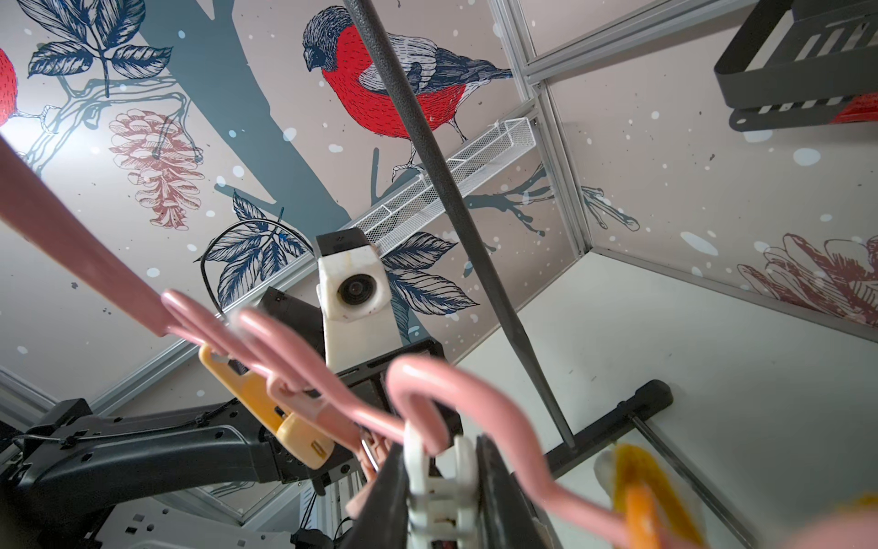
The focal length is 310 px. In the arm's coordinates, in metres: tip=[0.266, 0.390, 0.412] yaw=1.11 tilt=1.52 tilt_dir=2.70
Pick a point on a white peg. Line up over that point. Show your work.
White peg: at (440, 493)
Spot straight below the gripper: (442, 447)
Offset right in the picture: about 0.001 m
Offset up in the picture: about -0.016 m
Picture right, in the arm's axes = (cos(yaw), sin(yaw)) = (cos(1.11), sin(1.11)) = (0.445, 0.896)
Picture up, in the arm's axes = (-sin(yaw), cos(yaw)) = (-0.896, 0.445)
Move = offset right * picture right + offset up * picture up = 0.001 * (0.445, 0.896) + (-0.016) * (-0.896, 0.445) = (0.015, -0.006) m
Target = tip + move = (0.266, 0.390) + (0.015, -0.006) = (0.281, 0.384) m
Length of the move = sqrt(0.015^2 + (-0.006)^2) = 0.016 m
Lined up before moving (within 0.02 m)? 0.016 < 0.02, so yes
